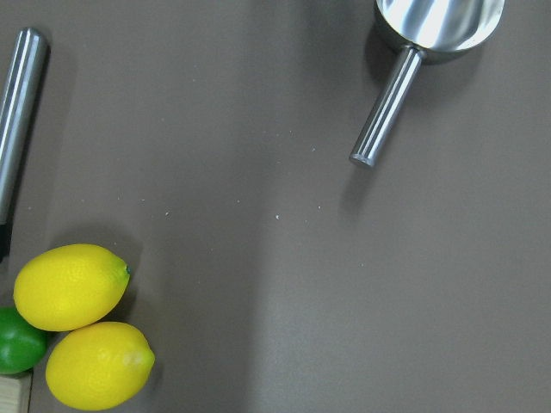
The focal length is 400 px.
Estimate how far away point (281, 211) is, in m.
0.34
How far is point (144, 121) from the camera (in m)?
0.35
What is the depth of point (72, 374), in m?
0.29
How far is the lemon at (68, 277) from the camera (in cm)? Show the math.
Real size ~ 6.4 cm
Edge pixels: (58, 247), (84, 325)
Apparent size = sqrt((84 - 58)**2 + (325 - 247)**2) = 82 px
Depth = focal length * real size / apparent size = 400 * 6.4 / 82 = 31.2 cm
